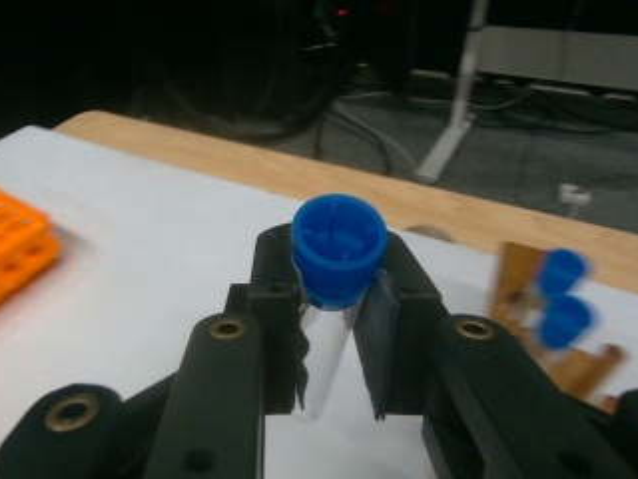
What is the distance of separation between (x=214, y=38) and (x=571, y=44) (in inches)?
44.19

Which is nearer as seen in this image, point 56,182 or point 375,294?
point 375,294

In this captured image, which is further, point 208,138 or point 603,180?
point 603,180

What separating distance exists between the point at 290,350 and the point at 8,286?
13.65 inches

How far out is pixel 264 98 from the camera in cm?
156.7

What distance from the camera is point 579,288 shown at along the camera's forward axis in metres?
0.334

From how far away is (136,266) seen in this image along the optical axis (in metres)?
0.361

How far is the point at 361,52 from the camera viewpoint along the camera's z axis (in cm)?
203.9

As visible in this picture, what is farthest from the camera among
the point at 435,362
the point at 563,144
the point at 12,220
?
the point at 563,144

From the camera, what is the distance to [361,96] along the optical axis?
6.573 feet

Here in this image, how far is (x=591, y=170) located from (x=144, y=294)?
1.605m

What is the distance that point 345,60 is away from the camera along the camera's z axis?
1.990 metres

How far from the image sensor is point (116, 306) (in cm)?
33.0

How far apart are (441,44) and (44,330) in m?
2.045

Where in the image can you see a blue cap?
(337, 262)

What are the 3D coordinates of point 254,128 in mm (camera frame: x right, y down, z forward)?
(-252, -427, 1654)

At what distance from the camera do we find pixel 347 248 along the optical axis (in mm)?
91

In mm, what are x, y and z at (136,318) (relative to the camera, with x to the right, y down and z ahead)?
(-140, 60, 321)
